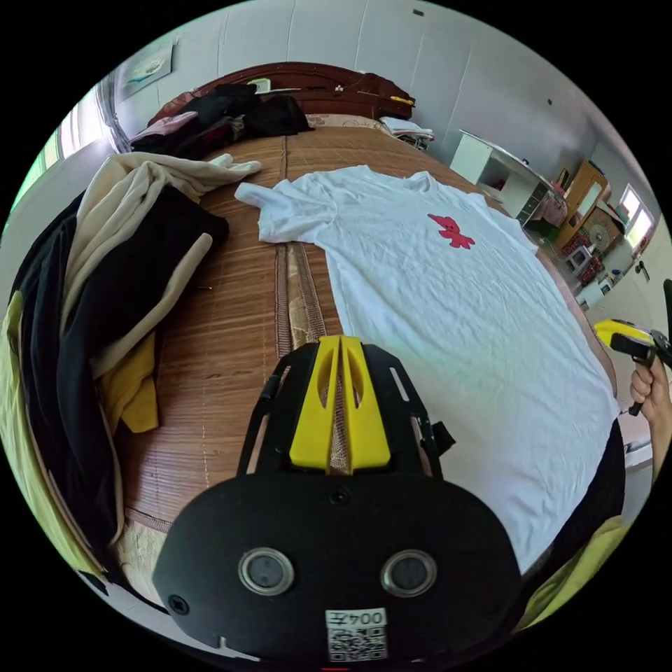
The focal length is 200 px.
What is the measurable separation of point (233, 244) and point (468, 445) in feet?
1.237

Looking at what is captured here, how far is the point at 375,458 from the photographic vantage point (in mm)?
61

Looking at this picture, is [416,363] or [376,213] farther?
[376,213]

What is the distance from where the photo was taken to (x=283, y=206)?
0.270m

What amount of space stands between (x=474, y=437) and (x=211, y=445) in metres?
0.241

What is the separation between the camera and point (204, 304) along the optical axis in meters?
0.199

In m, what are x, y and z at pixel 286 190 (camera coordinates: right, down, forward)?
(-0.097, -0.286, 0.299)

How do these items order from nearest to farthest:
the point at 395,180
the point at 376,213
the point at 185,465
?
the point at 185,465 < the point at 376,213 < the point at 395,180

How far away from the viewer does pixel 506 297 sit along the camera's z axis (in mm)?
248

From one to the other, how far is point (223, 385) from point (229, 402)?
1.8cm

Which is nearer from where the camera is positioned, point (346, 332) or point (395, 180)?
point (346, 332)

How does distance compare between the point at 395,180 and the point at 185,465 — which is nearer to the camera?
the point at 185,465

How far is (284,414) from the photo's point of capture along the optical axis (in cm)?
7.5

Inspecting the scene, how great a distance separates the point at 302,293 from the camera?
0.213m

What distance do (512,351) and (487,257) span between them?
0.204 meters

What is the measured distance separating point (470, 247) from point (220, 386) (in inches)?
17.28

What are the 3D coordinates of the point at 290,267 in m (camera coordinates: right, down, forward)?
(-0.058, -0.092, 0.229)

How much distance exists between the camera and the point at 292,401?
80mm

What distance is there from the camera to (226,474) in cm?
12.6

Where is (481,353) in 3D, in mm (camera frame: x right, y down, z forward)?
(167, 12, 196)

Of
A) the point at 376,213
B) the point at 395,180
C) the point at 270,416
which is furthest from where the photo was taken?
the point at 395,180

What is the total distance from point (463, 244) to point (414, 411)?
36.1cm

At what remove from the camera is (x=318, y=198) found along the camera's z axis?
0.293 metres
